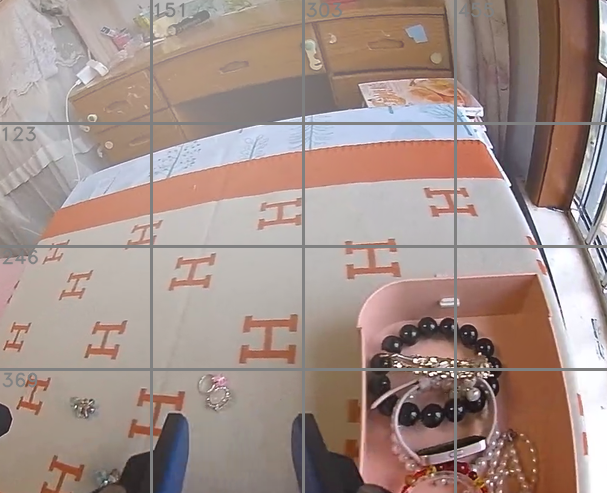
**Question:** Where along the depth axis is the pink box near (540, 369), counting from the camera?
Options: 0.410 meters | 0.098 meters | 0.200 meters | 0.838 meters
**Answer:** 0.200 meters

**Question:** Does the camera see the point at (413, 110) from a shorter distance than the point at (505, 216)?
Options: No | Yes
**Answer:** No

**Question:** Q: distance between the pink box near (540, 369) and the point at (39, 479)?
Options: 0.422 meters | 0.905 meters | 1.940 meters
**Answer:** 0.422 meters

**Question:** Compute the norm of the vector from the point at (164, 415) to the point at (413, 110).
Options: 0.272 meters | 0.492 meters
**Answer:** 0.492 meters

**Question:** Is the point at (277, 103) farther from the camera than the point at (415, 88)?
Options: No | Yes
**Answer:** Yes

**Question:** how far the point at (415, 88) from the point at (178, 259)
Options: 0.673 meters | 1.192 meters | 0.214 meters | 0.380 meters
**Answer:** 0.673 meters

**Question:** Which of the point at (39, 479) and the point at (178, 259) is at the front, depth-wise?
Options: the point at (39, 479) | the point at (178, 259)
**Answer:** the point at (39, 479)

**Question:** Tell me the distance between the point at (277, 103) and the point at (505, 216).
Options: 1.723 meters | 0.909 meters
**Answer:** 0.909 meters

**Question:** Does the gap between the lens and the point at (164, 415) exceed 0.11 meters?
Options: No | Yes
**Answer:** Yes

